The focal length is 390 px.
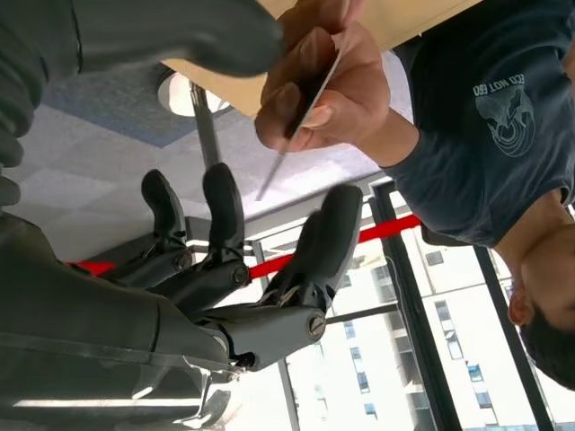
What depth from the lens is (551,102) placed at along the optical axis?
590 mm

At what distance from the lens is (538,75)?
0.594m

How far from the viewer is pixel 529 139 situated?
580 millimetres

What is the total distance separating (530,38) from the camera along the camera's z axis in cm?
60.7

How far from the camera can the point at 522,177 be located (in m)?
0.581

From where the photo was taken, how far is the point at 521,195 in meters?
0.585

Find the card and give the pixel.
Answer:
(278, 165)

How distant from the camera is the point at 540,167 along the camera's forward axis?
1.919 ft

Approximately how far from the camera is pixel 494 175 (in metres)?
0.572
